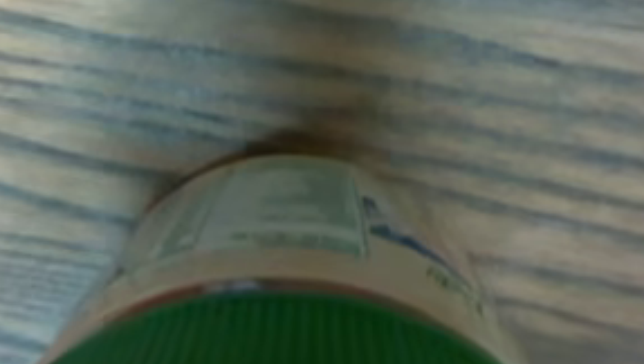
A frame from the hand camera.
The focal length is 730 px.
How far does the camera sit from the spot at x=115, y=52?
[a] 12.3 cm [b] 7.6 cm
[a]
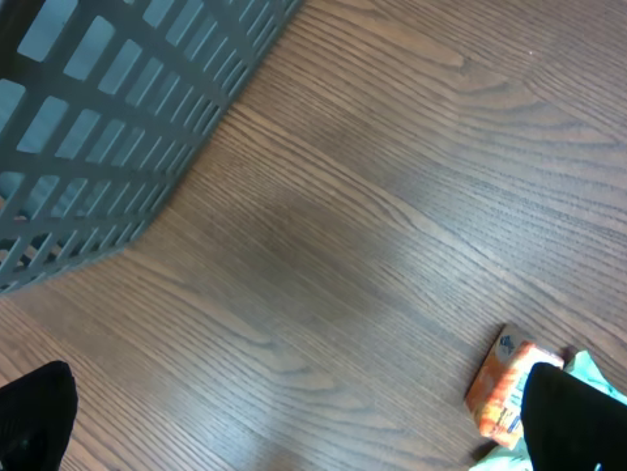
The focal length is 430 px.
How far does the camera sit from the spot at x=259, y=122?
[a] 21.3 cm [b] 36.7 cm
[b]
